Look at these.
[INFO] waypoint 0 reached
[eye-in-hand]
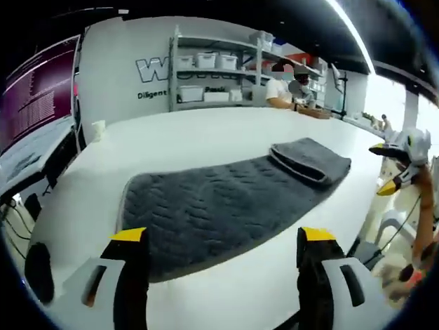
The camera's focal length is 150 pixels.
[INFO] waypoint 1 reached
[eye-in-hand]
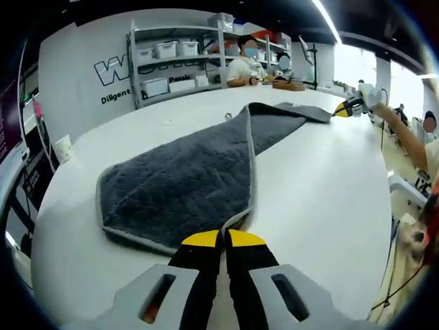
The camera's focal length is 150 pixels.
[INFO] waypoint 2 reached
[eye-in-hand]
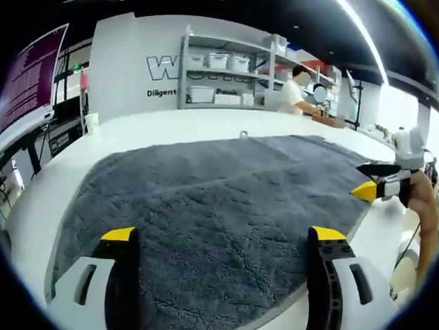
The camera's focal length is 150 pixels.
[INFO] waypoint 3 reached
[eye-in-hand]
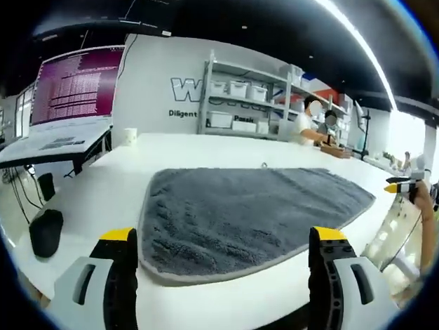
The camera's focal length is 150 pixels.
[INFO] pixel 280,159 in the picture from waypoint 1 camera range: 23 centimeters.
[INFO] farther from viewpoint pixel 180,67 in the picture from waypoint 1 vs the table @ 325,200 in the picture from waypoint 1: Pixel 180,67 in the picture from waypoint 1.
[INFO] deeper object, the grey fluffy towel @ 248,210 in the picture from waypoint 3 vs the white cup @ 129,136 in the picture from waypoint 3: The white cup.
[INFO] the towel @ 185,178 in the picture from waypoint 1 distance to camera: 19 centimeters.
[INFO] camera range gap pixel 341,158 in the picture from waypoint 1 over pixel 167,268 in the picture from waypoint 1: 15 centimeters.
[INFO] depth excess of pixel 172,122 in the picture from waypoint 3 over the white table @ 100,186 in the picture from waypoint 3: 236 centimeters.
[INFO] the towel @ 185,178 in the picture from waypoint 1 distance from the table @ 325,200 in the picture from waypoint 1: 18 centimeters.
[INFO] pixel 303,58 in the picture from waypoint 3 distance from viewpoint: 243 centimeters.
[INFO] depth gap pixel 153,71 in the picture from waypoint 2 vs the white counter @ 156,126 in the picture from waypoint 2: 152 centimeters.
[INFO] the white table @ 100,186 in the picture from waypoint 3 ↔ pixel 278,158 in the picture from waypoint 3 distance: 69 centimeters.
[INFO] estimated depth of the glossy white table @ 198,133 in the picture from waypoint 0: 52 centimeters.
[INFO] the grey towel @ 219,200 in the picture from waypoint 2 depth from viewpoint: 16 centimeters.
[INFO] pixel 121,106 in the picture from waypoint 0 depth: 203 centimeters.
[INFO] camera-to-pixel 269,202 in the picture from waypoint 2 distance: 16 centimeters.
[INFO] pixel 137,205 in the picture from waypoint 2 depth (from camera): 14 centimeters.
